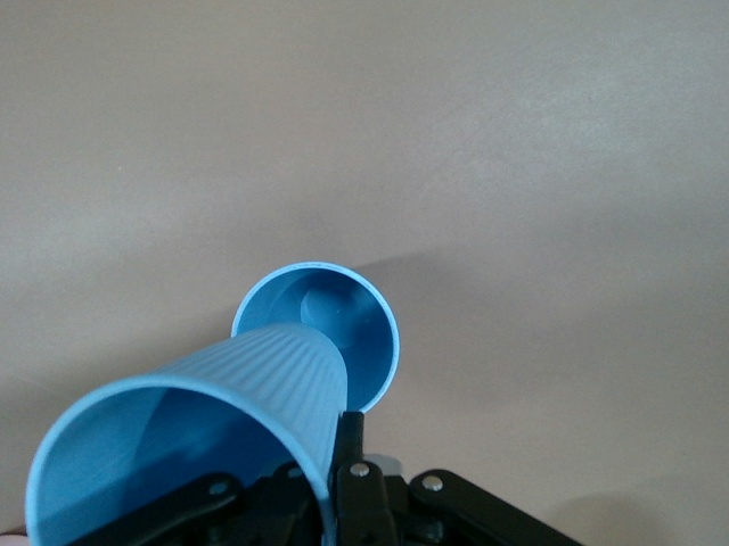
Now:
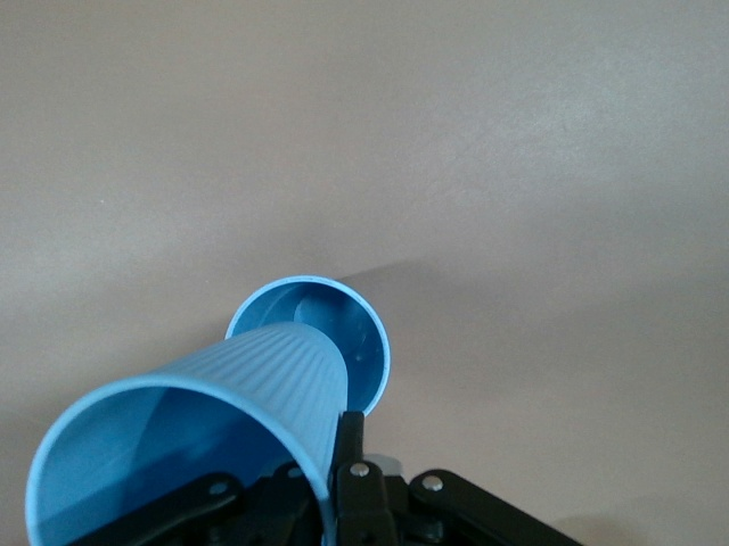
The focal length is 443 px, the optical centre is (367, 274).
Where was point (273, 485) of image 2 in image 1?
on the gripper
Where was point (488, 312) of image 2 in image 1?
[498, 300]
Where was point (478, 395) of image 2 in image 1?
[488, 385]
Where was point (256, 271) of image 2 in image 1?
[264, 257]
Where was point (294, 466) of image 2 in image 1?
on the gripper
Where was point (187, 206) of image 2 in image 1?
[195, 191]
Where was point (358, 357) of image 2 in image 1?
[366, 345]
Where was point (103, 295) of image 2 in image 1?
[108, 280]
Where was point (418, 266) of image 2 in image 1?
[428, 253]
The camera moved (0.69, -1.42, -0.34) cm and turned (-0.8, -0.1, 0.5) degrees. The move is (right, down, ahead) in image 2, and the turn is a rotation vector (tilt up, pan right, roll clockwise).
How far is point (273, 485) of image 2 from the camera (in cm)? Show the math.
Same point in image 1: it moves with the camera, so can't triangulate
Depth: about 11.2 cm
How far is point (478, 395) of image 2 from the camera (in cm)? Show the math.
Same point in image 1: (488, 385)
Lens distortion: small
With the camera's turn undone = (488, 385) rotated by (0.8, 0.1, -0.5) degrees = (489, 377)
Parallax in y = 377 - 395 = -18 px
Pixels from centre = 377 - 274 = 103 px
Depth = (focal length * move down - pixels from centre * move ahead) / parallax = (443 * (-1.42) - 103 * (-0.34)) / (-18) = (-629.06 - (-35.02)) / (-18) = -594.04 / (-18) = 33.0 cm
